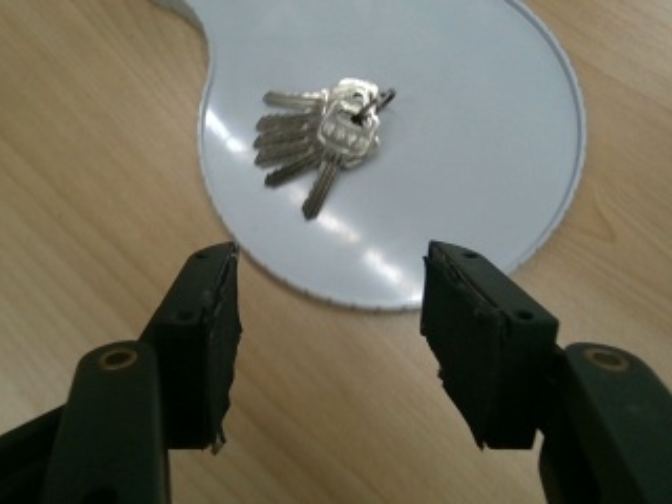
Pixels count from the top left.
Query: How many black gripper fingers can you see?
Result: I can see two black gripper fingers.
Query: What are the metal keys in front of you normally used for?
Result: They are normally used for opening and closing locks.
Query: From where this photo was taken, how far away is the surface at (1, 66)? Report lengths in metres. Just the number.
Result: 0.227
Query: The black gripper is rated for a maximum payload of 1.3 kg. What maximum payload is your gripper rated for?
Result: 1.3 kg
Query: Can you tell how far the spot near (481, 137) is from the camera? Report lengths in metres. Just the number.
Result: 0.207
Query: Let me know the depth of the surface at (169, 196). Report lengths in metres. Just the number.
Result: 0.211
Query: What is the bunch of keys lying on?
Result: The keys are lying on a rounded, pale grey, smooth plate.
